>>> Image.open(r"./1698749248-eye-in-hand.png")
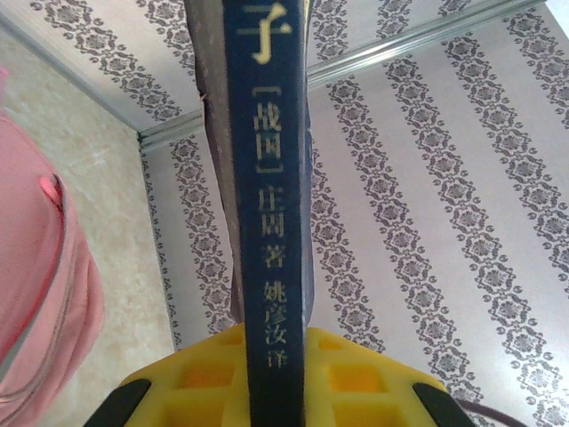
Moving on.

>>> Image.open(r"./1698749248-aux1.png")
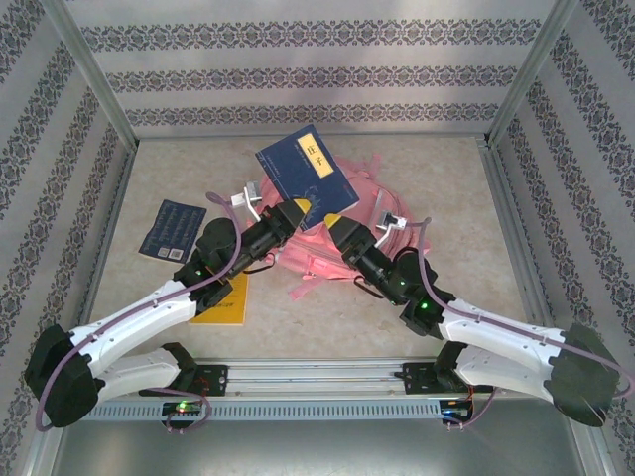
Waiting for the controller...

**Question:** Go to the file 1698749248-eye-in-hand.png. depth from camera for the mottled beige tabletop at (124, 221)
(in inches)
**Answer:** About 24.7 in

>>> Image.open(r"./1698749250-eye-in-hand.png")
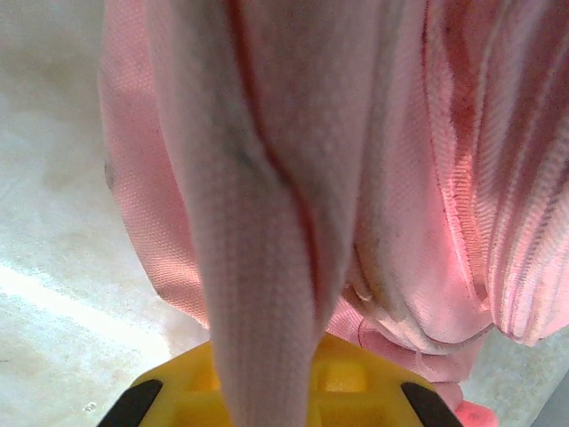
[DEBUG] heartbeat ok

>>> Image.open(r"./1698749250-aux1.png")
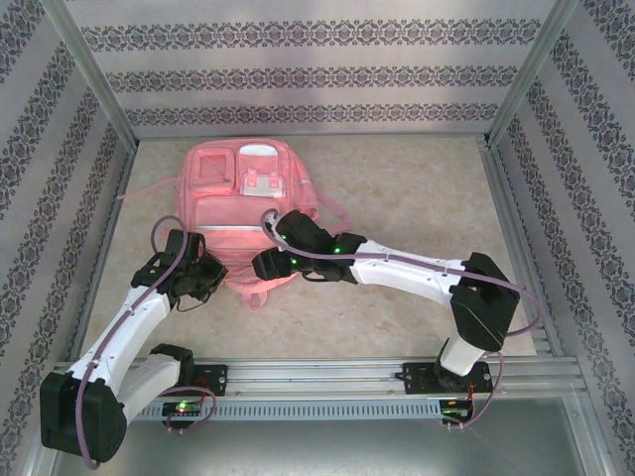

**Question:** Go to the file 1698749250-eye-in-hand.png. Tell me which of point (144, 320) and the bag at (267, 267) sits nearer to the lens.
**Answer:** The bag at (267, 267)

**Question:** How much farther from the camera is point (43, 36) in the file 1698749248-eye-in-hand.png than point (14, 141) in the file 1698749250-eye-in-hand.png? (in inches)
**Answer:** 16.8 in

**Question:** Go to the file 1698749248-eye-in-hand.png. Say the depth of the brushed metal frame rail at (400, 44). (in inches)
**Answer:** About 30.4 in

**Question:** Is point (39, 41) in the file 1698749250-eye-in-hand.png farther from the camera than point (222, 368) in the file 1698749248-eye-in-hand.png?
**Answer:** Yes

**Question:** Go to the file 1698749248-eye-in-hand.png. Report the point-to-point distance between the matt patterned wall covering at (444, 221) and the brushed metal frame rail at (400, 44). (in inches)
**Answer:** About 16.0 in

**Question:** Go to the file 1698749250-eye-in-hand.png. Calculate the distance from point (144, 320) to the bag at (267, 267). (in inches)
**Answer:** About 4.8 in

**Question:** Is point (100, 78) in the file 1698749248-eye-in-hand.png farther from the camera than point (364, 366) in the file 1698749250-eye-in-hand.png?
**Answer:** Yes

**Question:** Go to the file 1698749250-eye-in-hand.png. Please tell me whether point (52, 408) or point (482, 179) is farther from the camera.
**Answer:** Point (52, 408)

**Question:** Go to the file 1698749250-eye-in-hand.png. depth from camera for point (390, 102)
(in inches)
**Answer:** About 3.5 in

